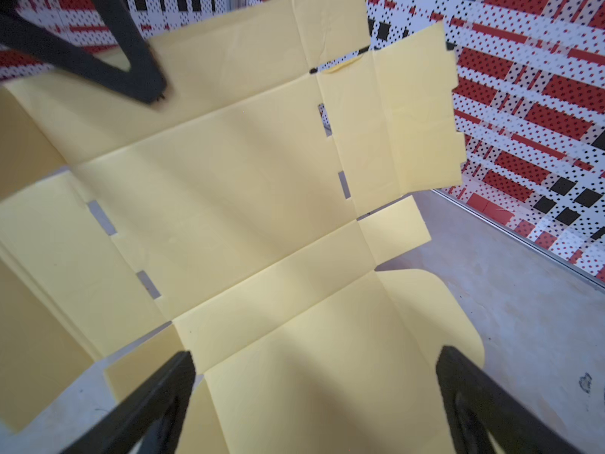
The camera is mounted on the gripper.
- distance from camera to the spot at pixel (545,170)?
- 349 millimetres
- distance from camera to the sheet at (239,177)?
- 158 millimetres
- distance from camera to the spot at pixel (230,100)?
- 145 millimetres
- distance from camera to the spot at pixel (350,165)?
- 181 millimetres
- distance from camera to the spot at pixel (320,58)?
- 153 millimetres
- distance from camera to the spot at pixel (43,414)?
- 180 millimetres
